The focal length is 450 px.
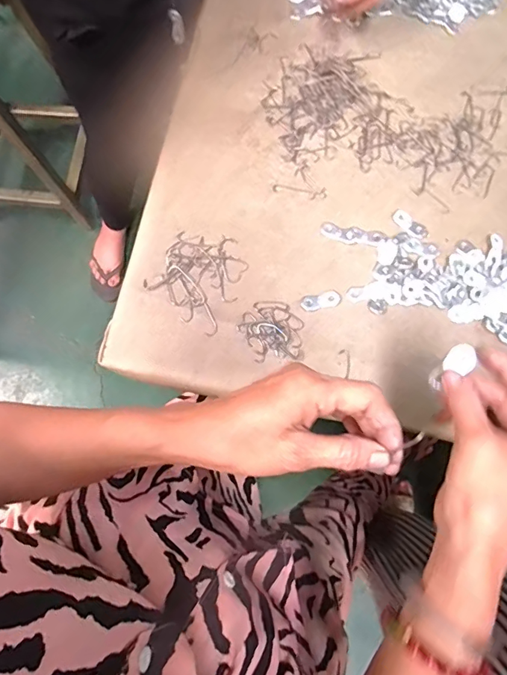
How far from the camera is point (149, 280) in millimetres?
457

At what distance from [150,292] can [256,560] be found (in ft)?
0.920

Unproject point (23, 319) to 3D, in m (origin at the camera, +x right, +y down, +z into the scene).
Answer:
(-0.654, -0.051, 1.288)

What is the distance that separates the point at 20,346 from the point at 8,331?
0.210 feet

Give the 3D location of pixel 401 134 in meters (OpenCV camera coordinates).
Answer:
(0.162, -0.223, 0.497)

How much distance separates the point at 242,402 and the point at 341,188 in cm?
31.2

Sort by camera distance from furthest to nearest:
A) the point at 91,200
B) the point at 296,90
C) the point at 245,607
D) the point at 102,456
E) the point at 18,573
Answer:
the point at 91,200 → the point at 296,90 → the point at 245,607 → the point at 102,456 → the point at 18,573

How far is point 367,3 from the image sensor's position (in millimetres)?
478

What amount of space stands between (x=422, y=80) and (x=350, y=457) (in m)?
0.465

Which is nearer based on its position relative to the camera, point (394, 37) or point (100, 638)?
point (100, 638)

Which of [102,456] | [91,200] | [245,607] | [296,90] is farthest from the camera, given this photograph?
[91,200]

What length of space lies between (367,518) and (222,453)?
1.995 ft

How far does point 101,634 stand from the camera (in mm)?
253

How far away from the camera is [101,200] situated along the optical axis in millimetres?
1300

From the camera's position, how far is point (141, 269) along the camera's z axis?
0.461 m

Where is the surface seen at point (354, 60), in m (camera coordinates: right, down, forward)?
(0.117, -0.319, 0.520)

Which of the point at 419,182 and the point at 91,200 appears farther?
the point at 91,200

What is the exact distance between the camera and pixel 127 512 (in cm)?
38.4

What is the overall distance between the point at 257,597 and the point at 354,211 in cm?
37.9

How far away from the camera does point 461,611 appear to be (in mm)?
261

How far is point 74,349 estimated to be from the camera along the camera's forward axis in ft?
4.074

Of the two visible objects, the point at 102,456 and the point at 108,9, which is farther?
the point at 108,9

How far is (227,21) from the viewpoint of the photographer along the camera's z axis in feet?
1.763
